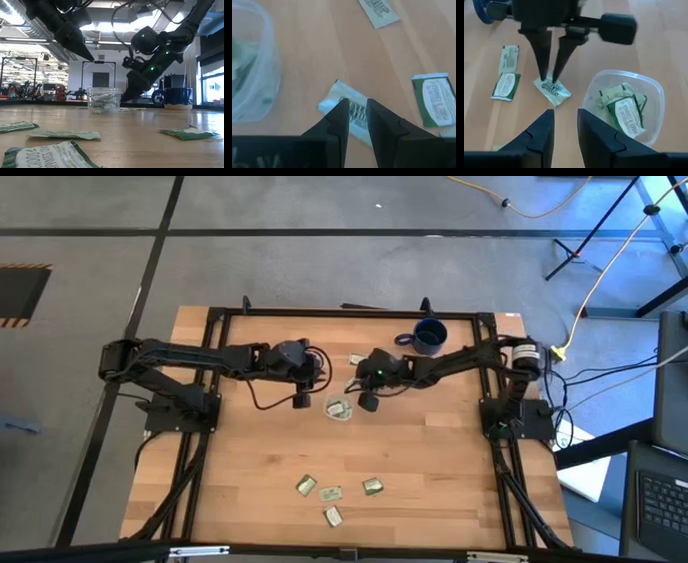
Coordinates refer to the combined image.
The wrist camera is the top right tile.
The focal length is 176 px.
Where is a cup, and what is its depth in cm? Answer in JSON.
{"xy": [652, 88], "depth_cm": 20.3}
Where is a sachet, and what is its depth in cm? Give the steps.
Position in the image: (553, 90)
Edges: (544, 96), (560, 81)
Size in the image = sqrt((560 - 544)^2 + (96 - 81)^2) = 22 px
Real size ≈ 3.5 cm
Depth = focal length * real size / size in the image = 176 * 3.5 / 22 = 28.0 cm
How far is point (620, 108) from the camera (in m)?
0.207
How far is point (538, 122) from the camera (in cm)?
8.4
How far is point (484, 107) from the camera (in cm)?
29.2
